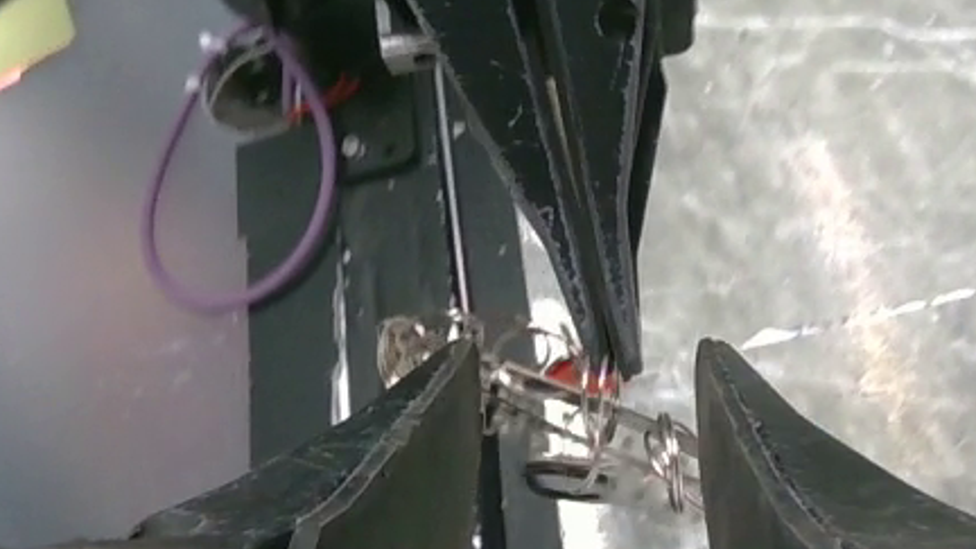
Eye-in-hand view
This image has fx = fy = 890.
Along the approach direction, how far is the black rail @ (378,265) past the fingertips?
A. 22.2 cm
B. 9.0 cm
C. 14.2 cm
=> A.
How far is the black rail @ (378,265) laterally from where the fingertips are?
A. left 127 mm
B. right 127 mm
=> A.
